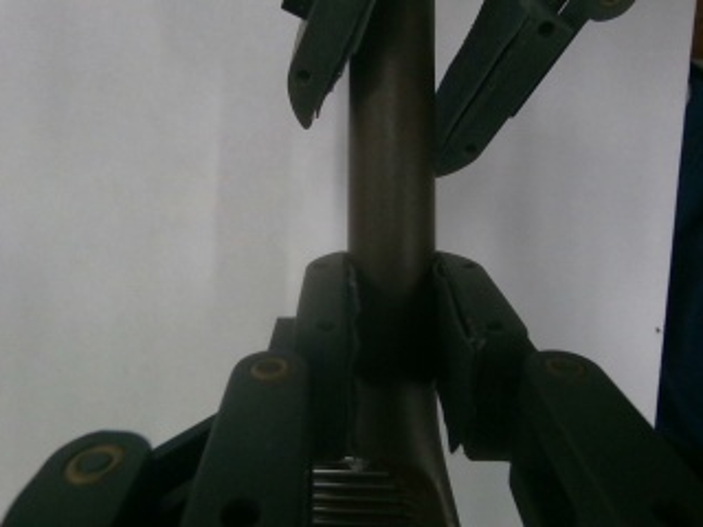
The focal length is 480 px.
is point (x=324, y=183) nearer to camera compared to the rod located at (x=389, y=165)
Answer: No.
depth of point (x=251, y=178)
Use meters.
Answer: It's about 0.153 meters away.
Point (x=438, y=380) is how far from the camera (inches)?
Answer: Its depth is about 3.4 inches.
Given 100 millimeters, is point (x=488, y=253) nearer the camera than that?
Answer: No.
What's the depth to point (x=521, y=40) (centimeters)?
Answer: Its depth is about 9.2 centimeters.
